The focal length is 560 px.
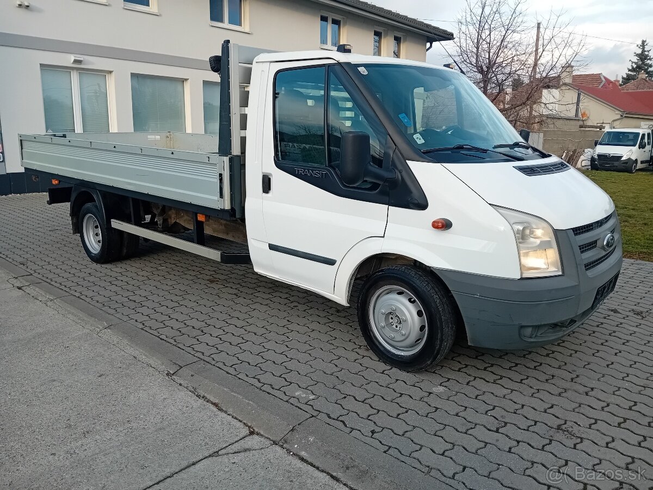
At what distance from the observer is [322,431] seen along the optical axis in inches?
135

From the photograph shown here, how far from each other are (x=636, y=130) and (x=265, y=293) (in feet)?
82.8

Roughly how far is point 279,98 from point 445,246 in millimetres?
1939

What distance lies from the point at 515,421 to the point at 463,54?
15235mm

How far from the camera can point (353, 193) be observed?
418 centimetres

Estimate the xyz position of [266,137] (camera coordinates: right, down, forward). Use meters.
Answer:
(-0.51, -0.91, 4.74)

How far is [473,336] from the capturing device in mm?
3863

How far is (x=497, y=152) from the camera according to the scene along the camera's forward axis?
13.9 ft

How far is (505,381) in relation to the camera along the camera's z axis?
13.6 feet

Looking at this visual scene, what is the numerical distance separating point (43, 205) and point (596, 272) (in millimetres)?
11233

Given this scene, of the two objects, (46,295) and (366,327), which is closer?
(366,327)

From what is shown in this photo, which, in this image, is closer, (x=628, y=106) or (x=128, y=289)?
(x=128, y=289)

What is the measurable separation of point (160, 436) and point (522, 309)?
241 centimetres

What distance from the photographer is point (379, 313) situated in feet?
14.0

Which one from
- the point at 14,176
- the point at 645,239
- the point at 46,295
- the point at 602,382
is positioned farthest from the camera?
the point at 14,176

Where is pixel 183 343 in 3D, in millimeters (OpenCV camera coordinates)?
(-1215, 840, 4758)

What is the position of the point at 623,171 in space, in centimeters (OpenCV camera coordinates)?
(1300, -323, 2450)

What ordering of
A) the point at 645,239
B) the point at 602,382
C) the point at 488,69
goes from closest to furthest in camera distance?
the point at 602,382
the point at 645,239
the point at 488,69

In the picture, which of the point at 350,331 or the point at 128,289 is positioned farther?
the point at 128,289

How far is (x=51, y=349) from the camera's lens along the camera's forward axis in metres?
4.65

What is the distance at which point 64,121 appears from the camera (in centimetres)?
1339

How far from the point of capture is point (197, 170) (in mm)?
5195

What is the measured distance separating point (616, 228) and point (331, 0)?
53.7 feet
